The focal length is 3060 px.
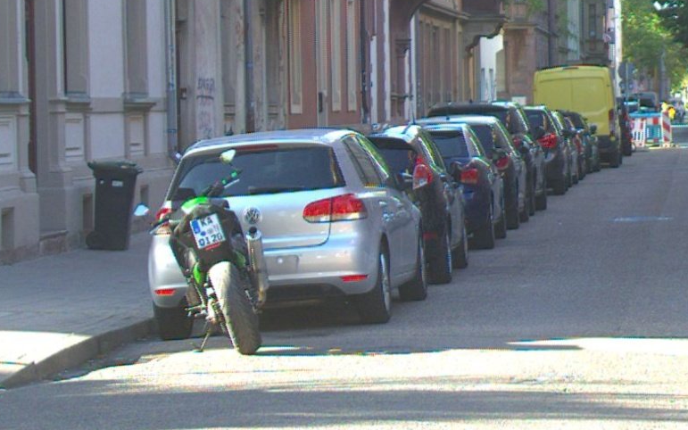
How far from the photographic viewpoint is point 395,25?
62724 millimetres

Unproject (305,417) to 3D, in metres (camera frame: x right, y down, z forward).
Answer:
(-0.20, 1.06, 16.16)

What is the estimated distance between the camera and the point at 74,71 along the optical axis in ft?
104

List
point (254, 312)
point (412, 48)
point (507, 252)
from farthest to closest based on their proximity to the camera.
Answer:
point (412, 48) > point (507, 252) > point (254, 312)

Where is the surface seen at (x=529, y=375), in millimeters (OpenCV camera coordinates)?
(1115, 954, 18355)

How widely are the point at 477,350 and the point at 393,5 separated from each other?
40.3 m

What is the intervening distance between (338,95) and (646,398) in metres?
35.6

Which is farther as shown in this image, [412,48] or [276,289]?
[412,48]

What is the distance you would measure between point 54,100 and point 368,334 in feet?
27.1

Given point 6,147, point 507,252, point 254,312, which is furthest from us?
point 507,252

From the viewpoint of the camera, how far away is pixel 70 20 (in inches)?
1248

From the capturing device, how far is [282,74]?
4520cm

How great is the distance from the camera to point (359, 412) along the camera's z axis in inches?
645

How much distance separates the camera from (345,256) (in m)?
22.1

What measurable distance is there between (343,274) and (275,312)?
2.09m

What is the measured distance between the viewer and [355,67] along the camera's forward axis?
54.7 m

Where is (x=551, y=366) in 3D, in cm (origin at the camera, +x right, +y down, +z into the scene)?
(128, 93, 1898)

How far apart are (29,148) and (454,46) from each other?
4624cm

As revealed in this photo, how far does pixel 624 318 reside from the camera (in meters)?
23.2

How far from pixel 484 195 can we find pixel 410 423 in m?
13.2

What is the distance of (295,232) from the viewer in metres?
22.1

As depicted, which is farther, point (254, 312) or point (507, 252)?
point (507, 252)
